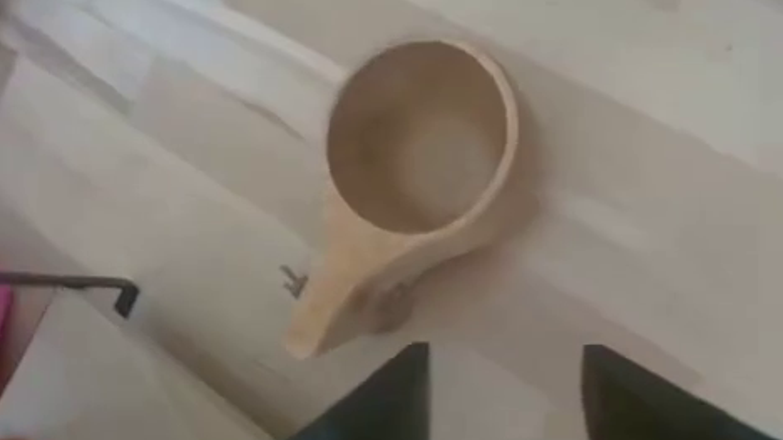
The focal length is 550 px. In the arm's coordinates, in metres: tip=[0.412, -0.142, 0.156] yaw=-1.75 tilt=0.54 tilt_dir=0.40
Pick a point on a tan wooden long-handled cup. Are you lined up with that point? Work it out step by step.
Tan wooden long-handled cup: at (422, 127)
Going straight down, the gripper lands at: (589, 348)
Error right in the picture ≈ -0.082 m
Error up in the picture ≈ 0.115 m
Picture right, in the arm's axes = (cos(yaw), sin(yaw)) = (cos(-1.75), sin(-1.75)) = (-0.178, -0.984)
Picture up, in the arm's axes = (-sin(yaw), cos(yaw)) = (0.984, -0.178)
Move = error right × picture right + error up × picture up = -0.082 × (-0.178, -0.984) + 0.115 × (0.984, -0.178) = (0.128, 0.060) m
Goal = tip + move = (0.412, -0.142) + (0.128, 0.060) = (0.540, -0.082) m
Distance to move = √(0.128² + 0.060²) = 0.141 m
Lined up (within 0.02 m)? 0.141 ≥ 0.02, so no
